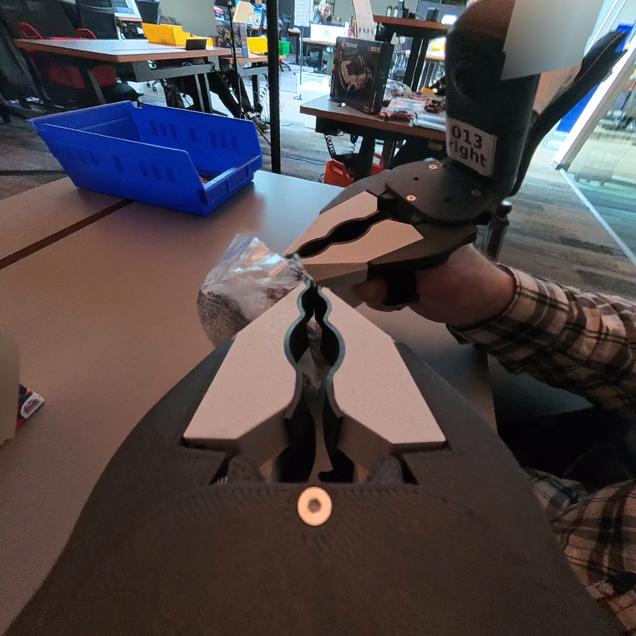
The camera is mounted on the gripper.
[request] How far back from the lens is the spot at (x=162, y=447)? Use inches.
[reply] 2.5in.
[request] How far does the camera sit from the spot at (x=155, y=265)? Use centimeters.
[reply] 36.5cm.
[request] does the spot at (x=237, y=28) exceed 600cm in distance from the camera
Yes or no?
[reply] No.
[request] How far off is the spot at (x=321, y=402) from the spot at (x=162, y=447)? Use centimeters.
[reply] 19.7cm.
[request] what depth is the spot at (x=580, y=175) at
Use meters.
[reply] 3.269m.
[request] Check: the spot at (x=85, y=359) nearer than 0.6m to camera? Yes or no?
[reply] Yes.
